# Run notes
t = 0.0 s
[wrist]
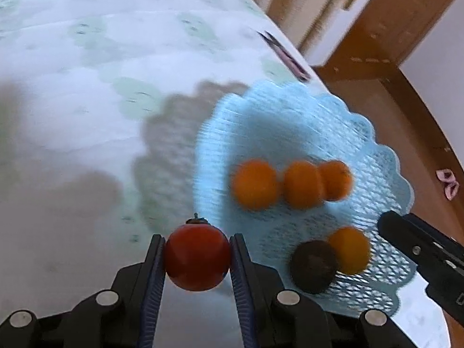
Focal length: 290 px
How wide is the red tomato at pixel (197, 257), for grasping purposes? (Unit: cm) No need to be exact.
3
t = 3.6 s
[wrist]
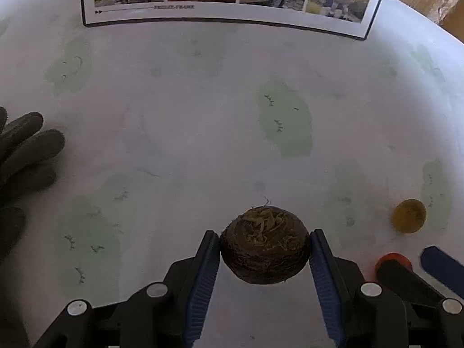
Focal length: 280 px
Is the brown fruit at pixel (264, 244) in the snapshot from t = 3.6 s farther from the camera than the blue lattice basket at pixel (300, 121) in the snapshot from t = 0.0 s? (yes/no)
No
